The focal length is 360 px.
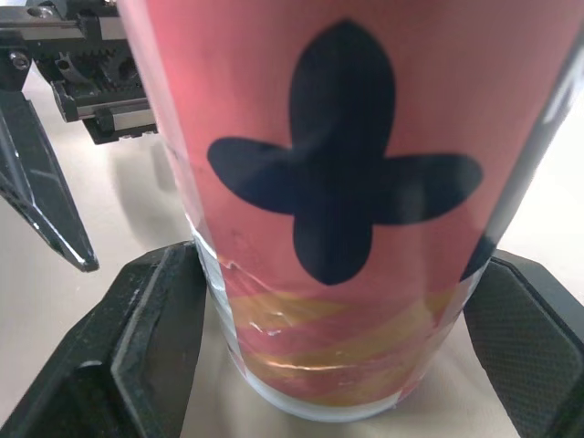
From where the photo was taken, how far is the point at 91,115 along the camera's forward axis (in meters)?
0.134

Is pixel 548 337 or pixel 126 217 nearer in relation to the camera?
pixel 548 337

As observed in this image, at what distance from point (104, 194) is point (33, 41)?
2.21 inches

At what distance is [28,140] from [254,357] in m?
0.085

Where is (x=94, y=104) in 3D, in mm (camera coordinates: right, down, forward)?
(-74, -43, 132)

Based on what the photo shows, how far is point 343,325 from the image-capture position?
0.061 meters

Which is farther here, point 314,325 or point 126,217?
point 126,217

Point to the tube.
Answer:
(347, 182)

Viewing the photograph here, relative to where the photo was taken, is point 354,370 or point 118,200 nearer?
point 354,370

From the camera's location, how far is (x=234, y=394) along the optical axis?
9.0 cm

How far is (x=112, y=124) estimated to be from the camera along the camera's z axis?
0.140 meters

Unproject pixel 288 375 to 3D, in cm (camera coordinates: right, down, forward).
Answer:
(-0.1, 3.1, 7.2)

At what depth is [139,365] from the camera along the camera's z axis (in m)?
0.055

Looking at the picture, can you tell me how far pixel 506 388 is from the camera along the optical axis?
7.0 cm

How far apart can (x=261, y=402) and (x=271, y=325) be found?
0.035 m

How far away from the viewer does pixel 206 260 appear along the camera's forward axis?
0.067 meters

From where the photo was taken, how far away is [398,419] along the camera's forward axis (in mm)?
86
